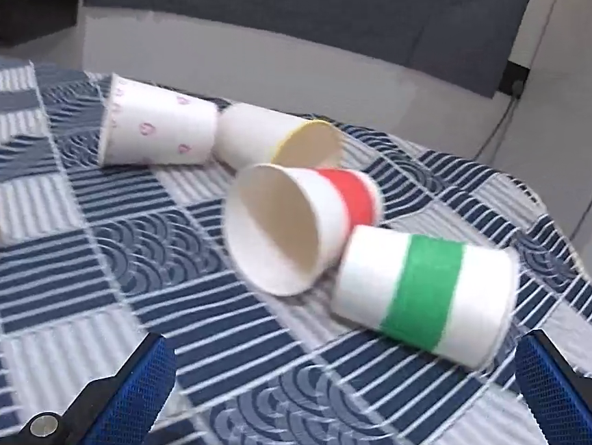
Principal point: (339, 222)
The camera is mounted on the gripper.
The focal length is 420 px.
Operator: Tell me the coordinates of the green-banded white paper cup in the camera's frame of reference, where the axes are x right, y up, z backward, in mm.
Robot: (52, -38, -203)
